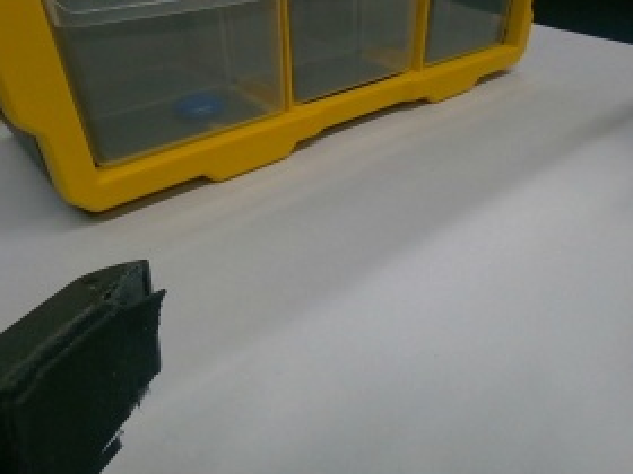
> Determine whether pixel (534, 113) or pixel (73, 71) is closer to the camera. Use a full sentence.
Looking at pixel (534, 113) and pixel (73, 71), what sits nearer the lens is pixel (73, 71).
> How far off is pixel (161, 452) from whoever took this picture in centimeters? Use a full sentence.
The depth at pixel (161, 452) is 15.4 cm.
> Please determine whether pixel (514, 129) is closer to the camera than pixel (107, 247).
no
> Could you estimate how far pixel (118, 472) is from the camera in centimeters? Use a full sentence.
The range from the camera to pixel (118, 472) is 15.0 cm.
> For the log: distance between pixel (118, 472) and pixel (107, 247) in centimeters? Use a full sentence.
Pixel (107, 247) lies at a distance from pixel (118, 472) of about 11.8 cm.
> What's the distance to pixel (213, 425) from the camera position in centimeters? Use a full sentence.
Pixel (213, 425) is at a depth of 16.1 cm.
> How far off is pixel (73, 71) from pixel (161, 452) in centimeters? Use a full sentence.
The actual distance between pixel (161, 452) and pixel (73, 71) is close to 16.2 cm.
